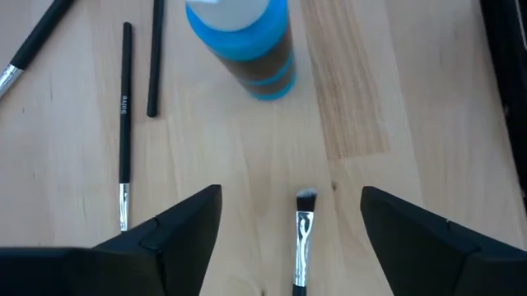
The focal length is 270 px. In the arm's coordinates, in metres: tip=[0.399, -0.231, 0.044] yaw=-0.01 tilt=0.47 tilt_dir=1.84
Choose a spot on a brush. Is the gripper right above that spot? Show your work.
Brush: pixel (306, 196)
Going straight down, the gripper lands at: (294, 191)
Gap right in the picture ≈ 0.007 m
Gap up in the picture ≈ -0.002 m
Picture right, in the arm's axes = (cos(yaw), sin(yaw)) = (cos(-0.01), sin(-0.01)) = (1.000, -0.010)
Picture up, in the arm's axes = (-sin(yaw), cos(yaw)) = (0.010, 1.000)
Move = gap right × picture right + gap up × picture up = 0.007 × (1.000, -0.010) + (-0.002) × (0.010, 1.000) = (0.007, -0.002) m
Target = tip + move = (0.399, -0.231) + (0.007, -0.002) = (0.406, -0.233) m
Distance to move = √(0.007² + (-0.002)²) = 0.007 m
Lined up (within 0.02 m)? 0.007 < 0.02, so yes
